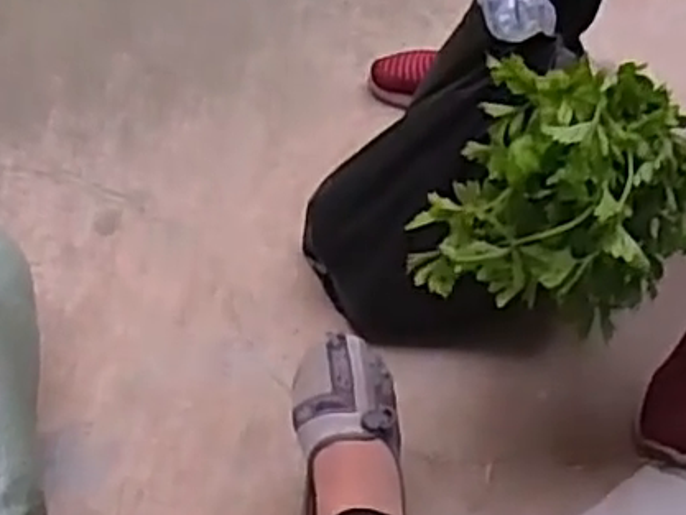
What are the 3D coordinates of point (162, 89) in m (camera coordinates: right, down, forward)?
(-0.221, -0.205, 1.224)

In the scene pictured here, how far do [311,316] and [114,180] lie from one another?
11.34 inches

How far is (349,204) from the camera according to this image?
969 mm

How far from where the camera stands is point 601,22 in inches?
61.21

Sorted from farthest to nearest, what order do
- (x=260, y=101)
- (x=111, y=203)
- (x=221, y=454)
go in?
(x=260, y=101) → (x=111, y=203) → (x=221, y=454)

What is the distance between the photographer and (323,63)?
1.306m

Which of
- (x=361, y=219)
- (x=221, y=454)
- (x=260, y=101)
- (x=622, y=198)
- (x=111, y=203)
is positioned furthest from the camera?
(x=260, y=101)

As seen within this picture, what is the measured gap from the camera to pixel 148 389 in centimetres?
92.1

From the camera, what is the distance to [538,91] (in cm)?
75.4

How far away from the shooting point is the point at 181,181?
3.640ft

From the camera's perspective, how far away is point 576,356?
1022 mm

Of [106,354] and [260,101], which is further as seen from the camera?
[260,101]

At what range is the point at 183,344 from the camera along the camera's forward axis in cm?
95.5

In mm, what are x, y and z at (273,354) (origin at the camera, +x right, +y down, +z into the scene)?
(-65, 92, 949)

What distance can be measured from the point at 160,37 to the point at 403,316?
545mm

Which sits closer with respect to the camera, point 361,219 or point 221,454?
point 221,454

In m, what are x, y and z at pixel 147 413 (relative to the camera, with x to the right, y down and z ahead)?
(-0.177, 0.141, 0.901)

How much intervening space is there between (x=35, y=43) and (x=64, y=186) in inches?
10.96

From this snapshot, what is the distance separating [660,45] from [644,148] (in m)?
0.812

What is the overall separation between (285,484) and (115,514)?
14.6 cm

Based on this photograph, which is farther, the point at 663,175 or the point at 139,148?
the point at 139,148

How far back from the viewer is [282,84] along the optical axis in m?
1.265

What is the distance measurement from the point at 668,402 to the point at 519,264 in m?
0.267
